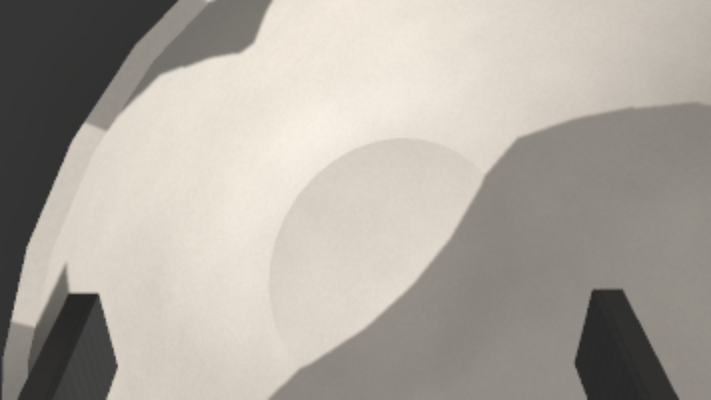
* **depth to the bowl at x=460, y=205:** 18 centimetres.
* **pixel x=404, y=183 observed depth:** 17 centimetres.
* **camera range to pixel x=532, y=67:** 16 centimetres.
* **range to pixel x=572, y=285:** 19 centimetres.
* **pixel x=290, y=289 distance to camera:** 16 centimetres.
